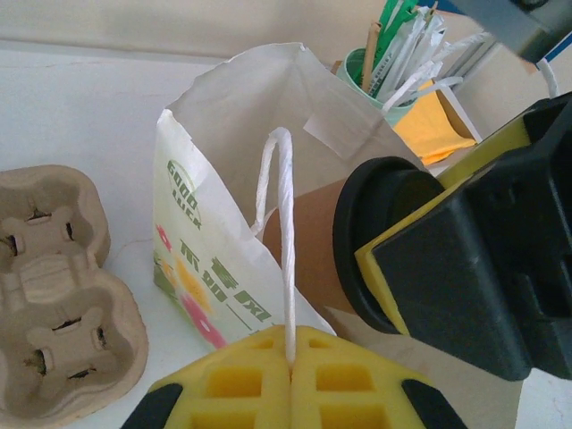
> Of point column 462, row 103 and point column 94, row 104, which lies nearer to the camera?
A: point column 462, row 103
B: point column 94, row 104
B: point column 94, row 104
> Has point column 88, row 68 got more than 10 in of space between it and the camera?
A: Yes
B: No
A: Yes
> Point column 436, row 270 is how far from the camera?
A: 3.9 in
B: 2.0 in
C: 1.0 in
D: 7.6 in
A: 3.9 in
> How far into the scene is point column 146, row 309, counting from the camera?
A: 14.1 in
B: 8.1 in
A: 14.1 in
